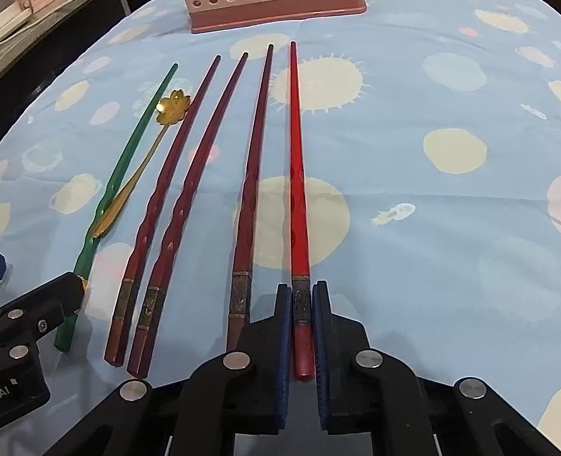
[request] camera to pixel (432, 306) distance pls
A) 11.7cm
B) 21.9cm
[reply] A
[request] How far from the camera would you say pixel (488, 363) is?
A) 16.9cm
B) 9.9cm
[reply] B
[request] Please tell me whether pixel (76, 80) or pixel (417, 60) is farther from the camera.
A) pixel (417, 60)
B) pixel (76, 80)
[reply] B
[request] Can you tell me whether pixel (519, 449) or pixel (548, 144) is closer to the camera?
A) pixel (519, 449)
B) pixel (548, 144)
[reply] A
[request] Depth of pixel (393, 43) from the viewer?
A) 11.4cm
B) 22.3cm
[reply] B
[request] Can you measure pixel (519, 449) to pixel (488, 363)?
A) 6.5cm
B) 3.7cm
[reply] A
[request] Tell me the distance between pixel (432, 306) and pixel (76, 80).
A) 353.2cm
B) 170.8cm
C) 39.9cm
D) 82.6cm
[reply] C
